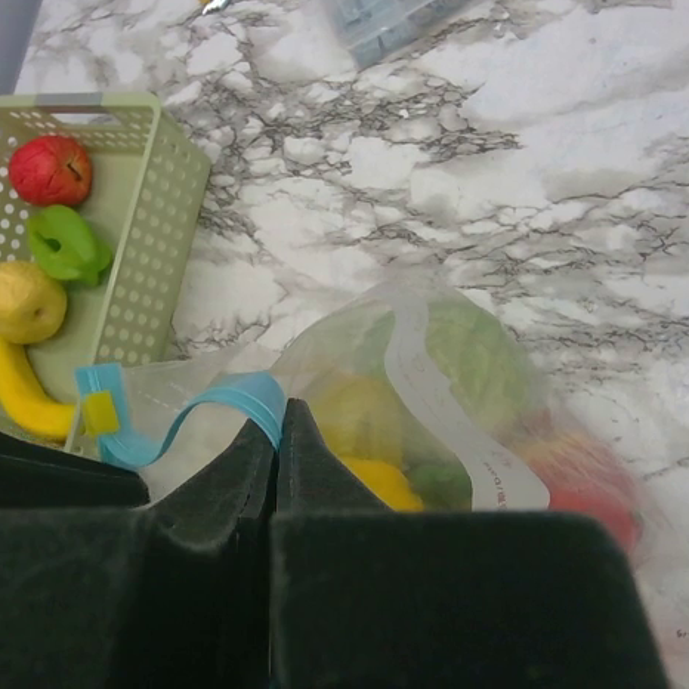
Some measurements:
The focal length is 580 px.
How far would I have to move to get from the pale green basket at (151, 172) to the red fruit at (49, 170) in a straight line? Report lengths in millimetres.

137

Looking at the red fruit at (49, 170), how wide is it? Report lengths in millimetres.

69

